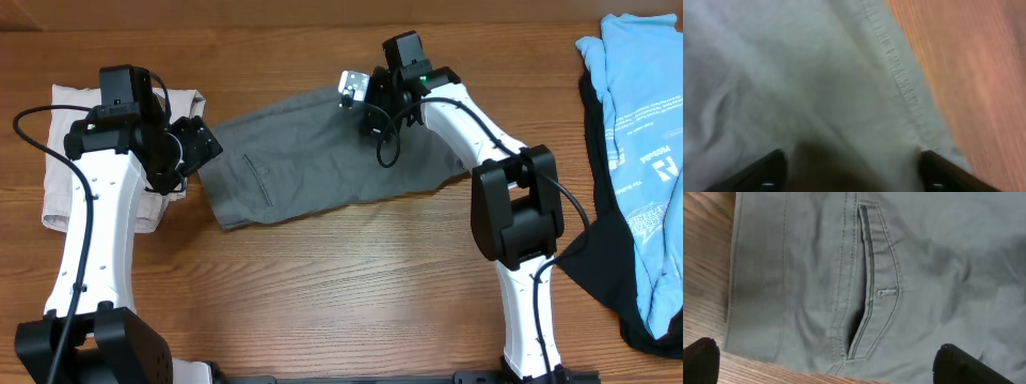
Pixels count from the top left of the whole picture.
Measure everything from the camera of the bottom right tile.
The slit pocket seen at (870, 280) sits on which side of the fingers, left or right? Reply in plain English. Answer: Relative to the gripper, the slit pocket seen at (870, 280) is on the right.
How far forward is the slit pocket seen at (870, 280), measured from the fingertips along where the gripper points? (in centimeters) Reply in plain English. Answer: The slit pocket seen at (870, 280) lies ahead of the gripper tips, along the gripper axis, by 11.7 centimeters.
